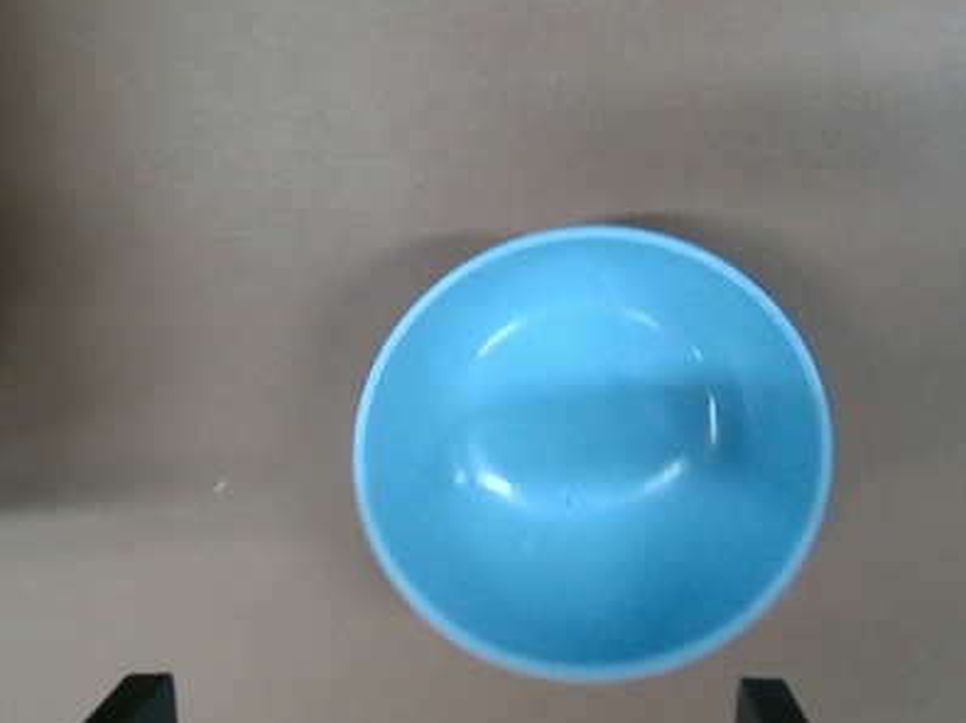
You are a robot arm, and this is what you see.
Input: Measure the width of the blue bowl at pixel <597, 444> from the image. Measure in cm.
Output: 13.5
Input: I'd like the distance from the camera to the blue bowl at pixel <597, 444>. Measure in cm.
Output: 30.7
